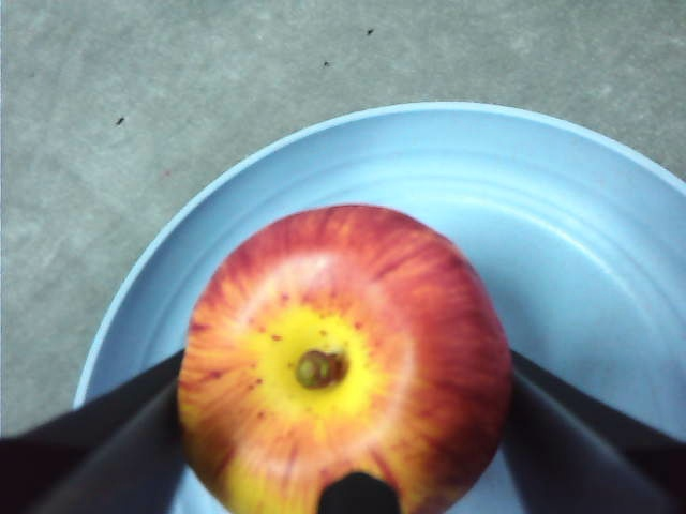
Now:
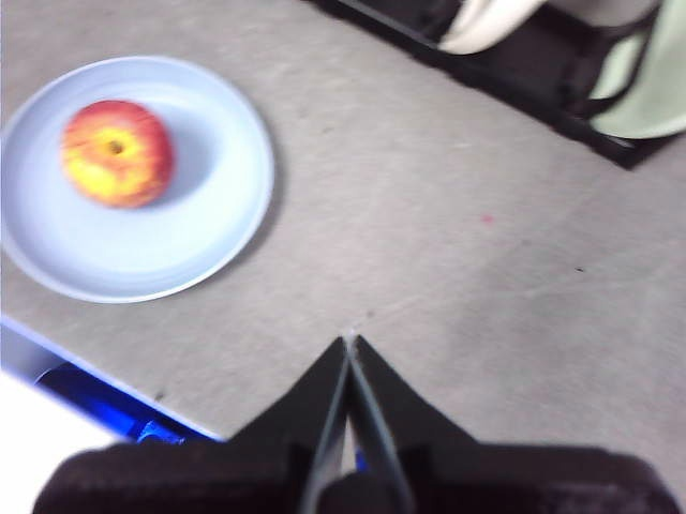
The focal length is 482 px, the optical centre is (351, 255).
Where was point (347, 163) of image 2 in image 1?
out of view
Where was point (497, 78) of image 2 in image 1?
out of view
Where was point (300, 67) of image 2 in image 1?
out of view
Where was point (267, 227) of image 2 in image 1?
out of view
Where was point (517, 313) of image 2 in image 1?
out of view
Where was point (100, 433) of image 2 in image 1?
out of view
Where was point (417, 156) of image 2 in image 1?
out of view
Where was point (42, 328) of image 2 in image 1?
out of view
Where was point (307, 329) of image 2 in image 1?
out of view
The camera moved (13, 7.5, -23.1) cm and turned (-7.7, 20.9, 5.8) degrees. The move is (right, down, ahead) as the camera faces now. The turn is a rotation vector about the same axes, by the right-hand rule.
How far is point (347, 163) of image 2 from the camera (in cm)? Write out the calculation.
Match in image 1: out of view, so can't triangulate
Depth by eye ≈ 41.6 cm
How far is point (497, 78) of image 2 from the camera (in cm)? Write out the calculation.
Match in image 1: out of view, so can't triangulate
Depth by eye ≈ 43.2 cm
